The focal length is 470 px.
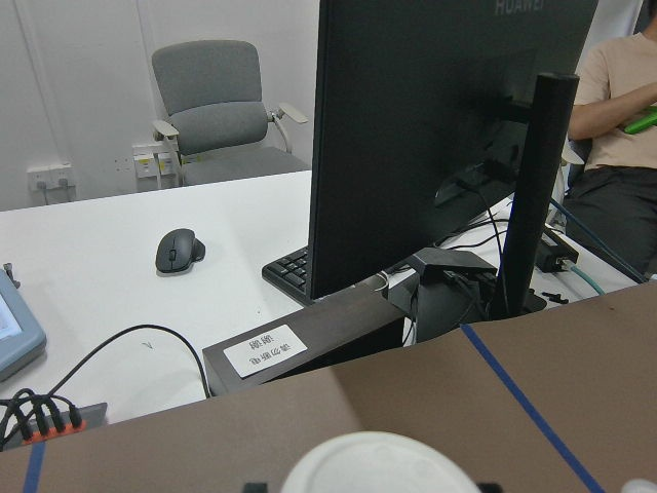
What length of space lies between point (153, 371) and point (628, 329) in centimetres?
54.5

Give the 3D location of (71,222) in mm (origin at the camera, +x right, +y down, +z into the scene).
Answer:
(-488, -43, 895)

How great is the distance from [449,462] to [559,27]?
1.926 ft

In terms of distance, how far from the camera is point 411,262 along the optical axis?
683 mm

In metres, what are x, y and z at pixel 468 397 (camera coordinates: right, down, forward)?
(0.124, 0.137, 0.424)

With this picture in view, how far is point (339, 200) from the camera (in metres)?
0.44

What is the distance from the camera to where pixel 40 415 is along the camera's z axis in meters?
0.46

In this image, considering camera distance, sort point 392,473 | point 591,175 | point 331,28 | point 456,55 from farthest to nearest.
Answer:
point 591,175 → point 456,55 → point 331,28 → point 392,473

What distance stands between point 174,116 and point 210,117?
149mm

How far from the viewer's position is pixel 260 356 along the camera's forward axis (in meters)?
0.51

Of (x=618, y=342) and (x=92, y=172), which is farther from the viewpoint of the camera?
(x=92, y=172)

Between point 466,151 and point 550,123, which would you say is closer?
point 550,123

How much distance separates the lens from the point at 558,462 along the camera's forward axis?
37.0cm

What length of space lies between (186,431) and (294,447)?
0.298 feet

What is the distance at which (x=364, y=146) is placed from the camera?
0.42 m

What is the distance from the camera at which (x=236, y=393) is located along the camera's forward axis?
0.42 meters

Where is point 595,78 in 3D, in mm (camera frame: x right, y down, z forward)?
(875, -547, 1556)

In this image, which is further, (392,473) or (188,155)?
(188,155)

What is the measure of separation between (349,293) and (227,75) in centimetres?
161.9

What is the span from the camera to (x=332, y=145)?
39.7 centimetres

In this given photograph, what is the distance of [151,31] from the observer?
75.99 inches

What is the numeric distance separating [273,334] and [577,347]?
321 millimetres

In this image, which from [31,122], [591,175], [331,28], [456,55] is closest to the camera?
[331,28]
